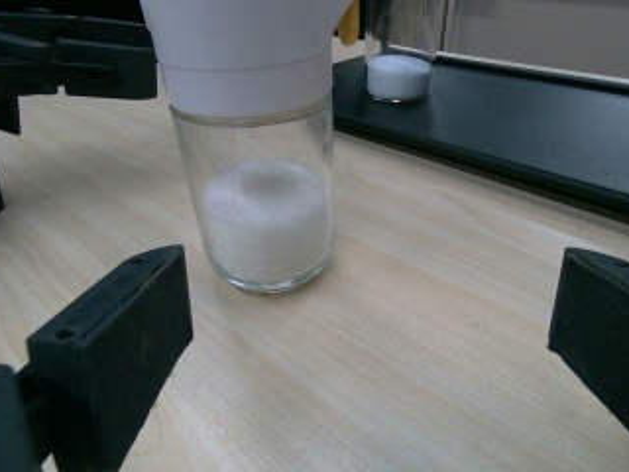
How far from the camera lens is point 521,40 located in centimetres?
152.5

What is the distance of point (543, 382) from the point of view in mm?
146

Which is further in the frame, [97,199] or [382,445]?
[97,199]

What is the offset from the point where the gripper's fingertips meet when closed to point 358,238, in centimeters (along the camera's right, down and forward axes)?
(1.0, -0.5, 10.8)

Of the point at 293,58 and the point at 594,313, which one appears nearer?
the point at 594,313

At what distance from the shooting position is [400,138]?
0.294 metres

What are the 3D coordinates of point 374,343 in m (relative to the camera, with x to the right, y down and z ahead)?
(0.023, 0.041, 0.164)

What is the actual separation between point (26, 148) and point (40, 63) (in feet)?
0.605

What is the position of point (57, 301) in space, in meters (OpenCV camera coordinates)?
(-0.113, 0.029, 0.192)

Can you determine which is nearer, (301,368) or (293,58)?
(293,58)

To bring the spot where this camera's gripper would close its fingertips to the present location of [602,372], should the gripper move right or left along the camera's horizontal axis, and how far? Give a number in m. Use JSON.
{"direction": "right", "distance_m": 0.044}

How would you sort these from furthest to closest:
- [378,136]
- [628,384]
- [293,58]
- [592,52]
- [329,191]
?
[592,52] > [378,136] > [329,191] > [293,58] > [628,384]

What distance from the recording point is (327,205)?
17.9 centimetres

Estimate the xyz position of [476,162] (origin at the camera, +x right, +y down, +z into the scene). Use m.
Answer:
(0.101, -0.046, 0.261)

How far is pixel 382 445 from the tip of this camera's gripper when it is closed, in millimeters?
62

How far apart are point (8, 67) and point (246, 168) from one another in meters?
0.110

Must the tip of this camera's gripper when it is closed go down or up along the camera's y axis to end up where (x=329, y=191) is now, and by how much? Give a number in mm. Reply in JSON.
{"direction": "up", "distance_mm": 25}

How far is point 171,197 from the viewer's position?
26.2 cm

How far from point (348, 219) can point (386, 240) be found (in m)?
0.028

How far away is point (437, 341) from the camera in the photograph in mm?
163

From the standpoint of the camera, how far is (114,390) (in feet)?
0.222

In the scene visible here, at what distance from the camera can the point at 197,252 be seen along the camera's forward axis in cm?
21.6

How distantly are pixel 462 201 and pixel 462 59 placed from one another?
261 mm

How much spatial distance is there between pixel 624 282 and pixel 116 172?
293 millimetres

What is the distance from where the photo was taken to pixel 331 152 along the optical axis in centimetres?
17.2

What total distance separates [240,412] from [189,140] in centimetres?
9.4

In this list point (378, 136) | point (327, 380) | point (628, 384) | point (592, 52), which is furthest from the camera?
point (592, 52)
